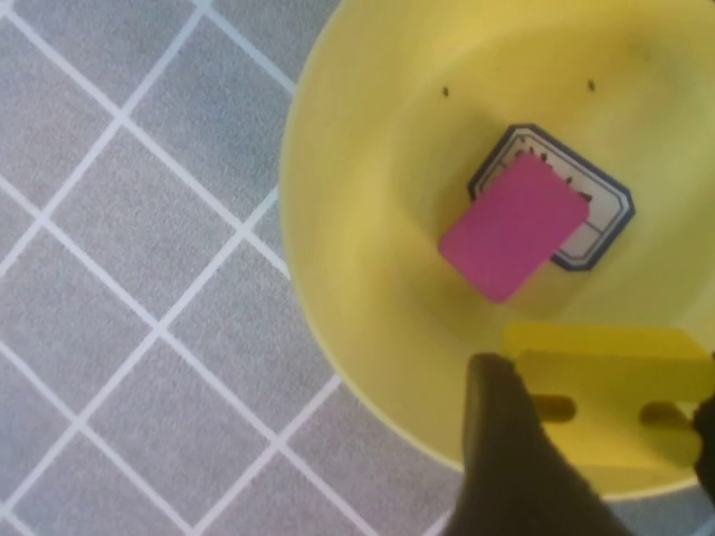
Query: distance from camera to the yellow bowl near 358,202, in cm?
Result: 17.1 centimetres
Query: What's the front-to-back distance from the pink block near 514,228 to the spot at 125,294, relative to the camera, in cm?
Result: 3.4 centimetres
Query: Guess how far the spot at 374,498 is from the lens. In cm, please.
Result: 19.0 centimetres
